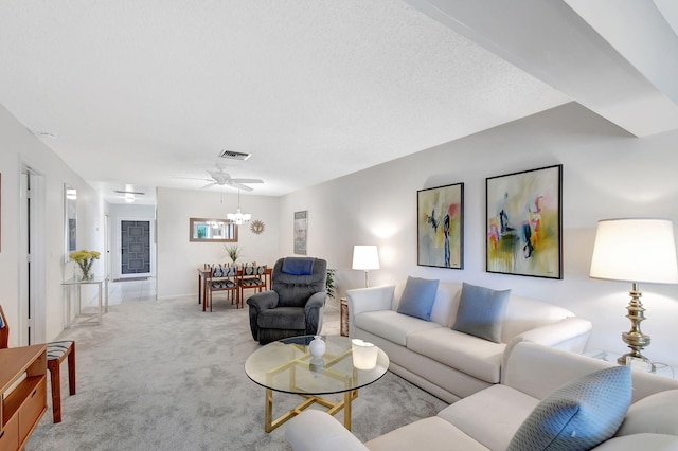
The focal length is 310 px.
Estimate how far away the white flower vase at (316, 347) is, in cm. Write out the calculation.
Opposite edges: (317, 335), (317, 357)
Physical size ≈ 16.7 cm
Apparent size = 357 - 335 = 22 px
Depth = focal length * physical size / apparent size = 310 * 16.7 / 22 = 235.3 cm
